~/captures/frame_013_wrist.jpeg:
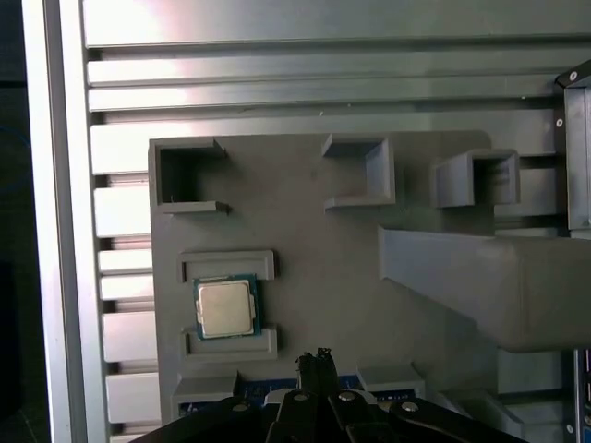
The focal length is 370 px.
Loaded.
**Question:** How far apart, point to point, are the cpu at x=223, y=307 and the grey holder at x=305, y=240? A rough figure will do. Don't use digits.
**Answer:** Six centimetres

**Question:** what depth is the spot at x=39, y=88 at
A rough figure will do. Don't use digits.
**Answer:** Twenty-three centimetres

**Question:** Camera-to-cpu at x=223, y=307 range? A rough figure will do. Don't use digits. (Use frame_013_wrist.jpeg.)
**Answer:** Twenty-one centimetres

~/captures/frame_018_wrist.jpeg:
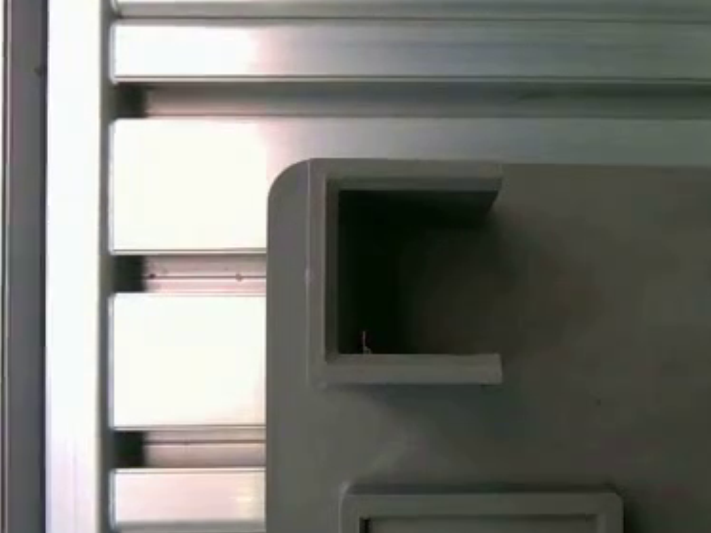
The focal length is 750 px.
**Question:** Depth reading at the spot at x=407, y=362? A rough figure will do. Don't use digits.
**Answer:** Thirteen centimetres

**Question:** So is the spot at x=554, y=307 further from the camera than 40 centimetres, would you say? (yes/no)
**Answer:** No

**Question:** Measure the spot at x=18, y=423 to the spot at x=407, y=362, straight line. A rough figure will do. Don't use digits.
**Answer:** Ten centimetres

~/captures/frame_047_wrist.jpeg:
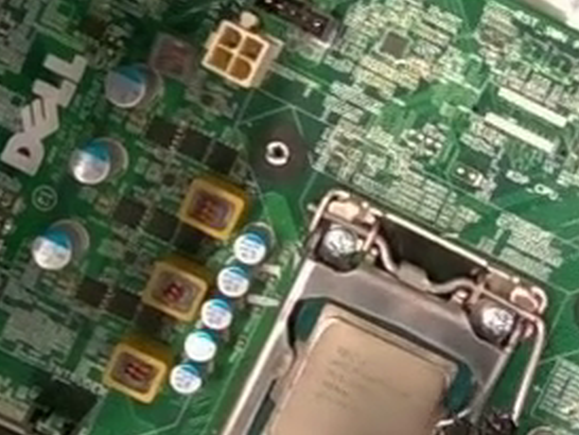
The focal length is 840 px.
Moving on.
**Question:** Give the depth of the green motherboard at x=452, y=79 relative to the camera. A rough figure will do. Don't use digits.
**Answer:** Seventeen centimetres

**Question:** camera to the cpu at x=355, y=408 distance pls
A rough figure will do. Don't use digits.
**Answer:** Eighteen centimetres

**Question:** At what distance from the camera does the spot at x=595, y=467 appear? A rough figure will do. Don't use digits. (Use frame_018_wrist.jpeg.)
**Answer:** Sixteen centimetres

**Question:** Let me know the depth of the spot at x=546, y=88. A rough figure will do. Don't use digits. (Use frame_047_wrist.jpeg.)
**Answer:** Sixteen centimetres

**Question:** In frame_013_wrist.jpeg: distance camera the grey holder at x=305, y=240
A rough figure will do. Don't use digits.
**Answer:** Twenty-three centimetres

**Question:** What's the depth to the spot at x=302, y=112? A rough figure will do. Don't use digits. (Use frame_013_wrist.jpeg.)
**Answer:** Twenty-three centimetres

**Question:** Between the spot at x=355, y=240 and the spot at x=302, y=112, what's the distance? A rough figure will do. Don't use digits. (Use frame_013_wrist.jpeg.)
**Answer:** Nine centimetres

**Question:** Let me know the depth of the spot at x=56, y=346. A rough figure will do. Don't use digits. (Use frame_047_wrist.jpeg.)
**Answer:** Nineteen centimetres

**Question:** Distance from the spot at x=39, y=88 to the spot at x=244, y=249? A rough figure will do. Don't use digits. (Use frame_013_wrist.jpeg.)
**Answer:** Sixteen centimetres

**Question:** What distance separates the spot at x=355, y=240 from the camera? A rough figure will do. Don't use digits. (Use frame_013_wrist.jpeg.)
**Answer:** Twenty-three centimetres

